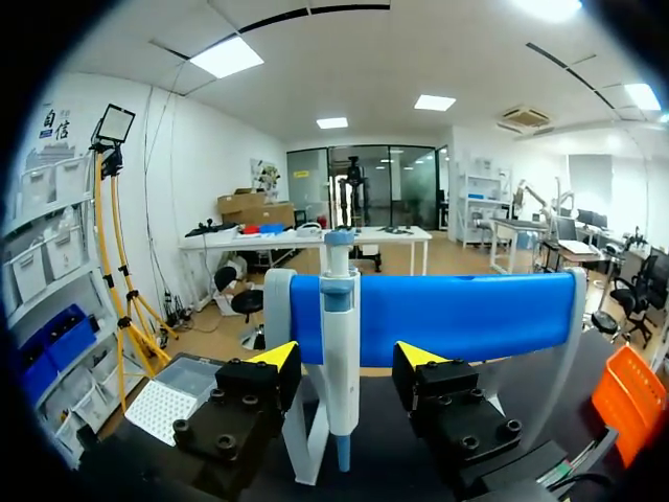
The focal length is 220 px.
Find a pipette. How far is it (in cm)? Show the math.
Position in the image: (340, 315)
Endpoints: (323, 351), (359, 350)
Span in pixels = √((359 − 323)² + (351 − 350)²) = 36 px
Actual span ≈ 2.2 cm
Distance = focal length × actual span / span in pixels = 220 × 2.2 / 36 = 13.4 cm
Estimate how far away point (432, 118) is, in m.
3.478
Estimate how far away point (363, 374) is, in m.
1.293
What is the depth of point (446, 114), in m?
3.116
